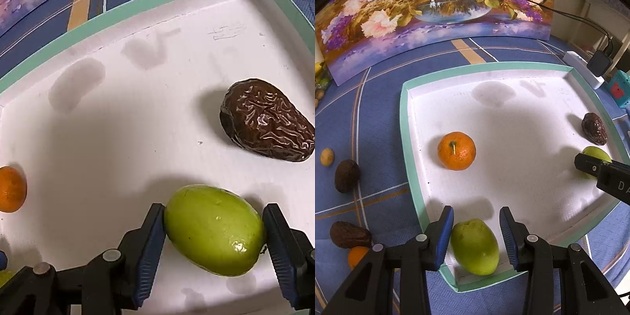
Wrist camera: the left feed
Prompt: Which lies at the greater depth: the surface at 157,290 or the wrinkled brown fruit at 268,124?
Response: The surface at 157,290.

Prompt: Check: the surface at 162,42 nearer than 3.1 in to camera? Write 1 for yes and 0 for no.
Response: 0

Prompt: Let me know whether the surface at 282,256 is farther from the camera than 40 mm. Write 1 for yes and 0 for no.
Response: 1

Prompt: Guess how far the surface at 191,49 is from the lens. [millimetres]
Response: 165 mm.

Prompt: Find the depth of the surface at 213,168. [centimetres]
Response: 13.7 cm.

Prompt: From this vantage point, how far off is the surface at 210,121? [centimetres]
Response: 14.5 cm.

